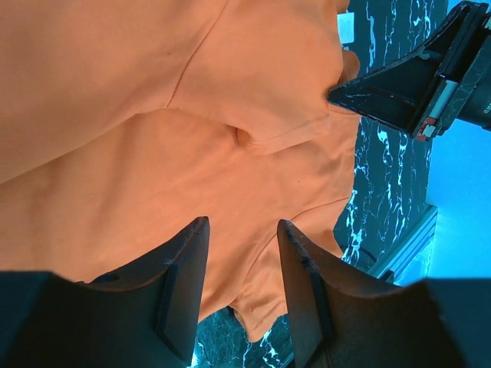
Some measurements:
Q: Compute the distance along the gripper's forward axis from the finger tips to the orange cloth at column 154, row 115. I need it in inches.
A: Approx. 3.2 inches.
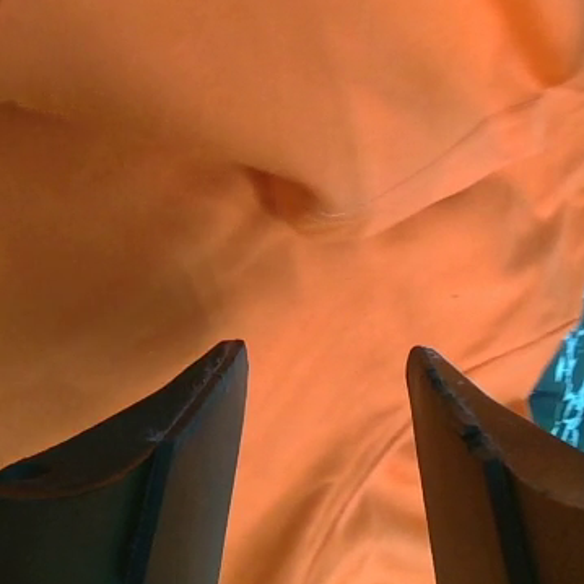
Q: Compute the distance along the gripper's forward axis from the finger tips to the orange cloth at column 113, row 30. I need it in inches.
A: Approx. 0.5 inches.
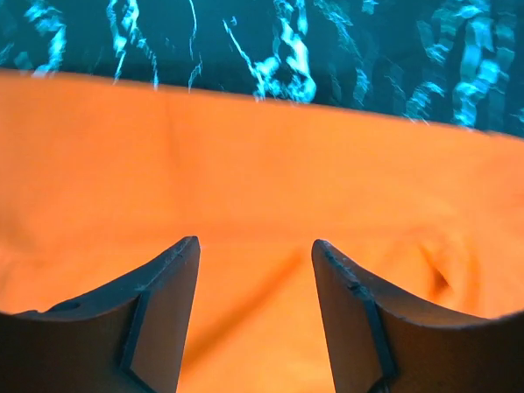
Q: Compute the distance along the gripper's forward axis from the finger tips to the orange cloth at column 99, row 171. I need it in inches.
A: Approx. 3.8 inches.
